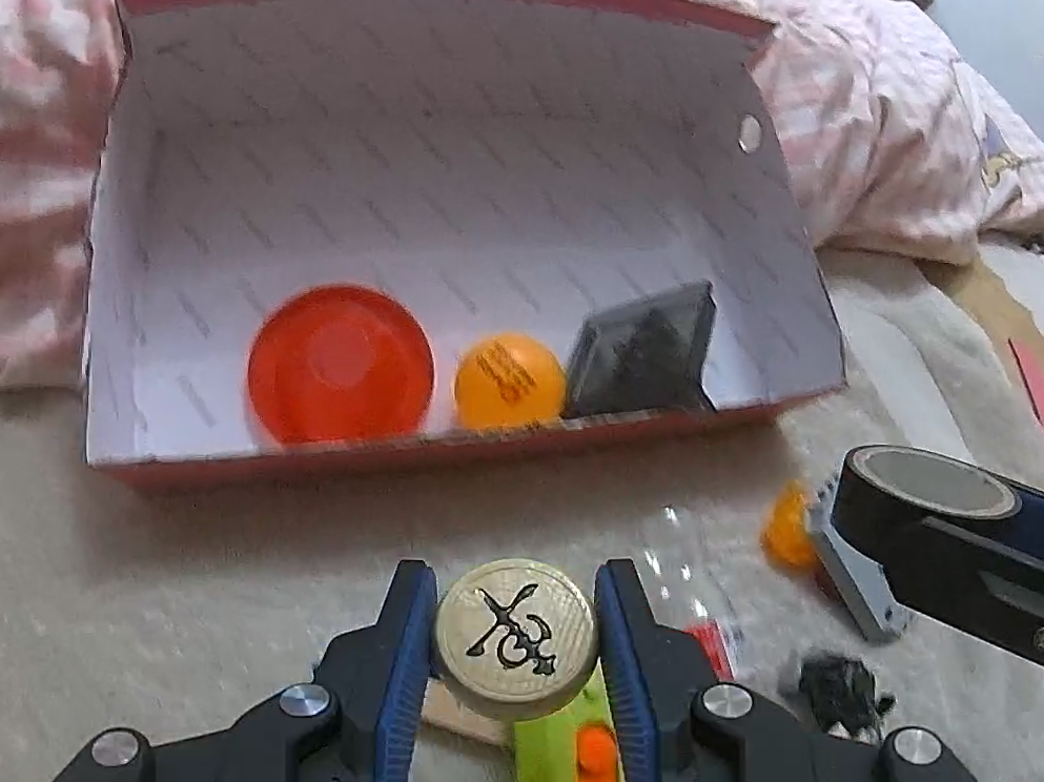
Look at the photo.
If the arm was aimed at the orange ball but stopped at the orange lid, on which side of its target did it miss, right or left? -> Left
Would nudging the camera leftward bring the orange lid closer to the middle of the view? -> Yes
If a scanner read this picture from top to bottom, which of the orange ball or the gold coin-like disc would get scanned first? -> The orange ball
If the gold coin-like disc were picked up and set down right beside the orange ball, would it have moved mostly toward the camera or away from the camera? -> Away from the camera
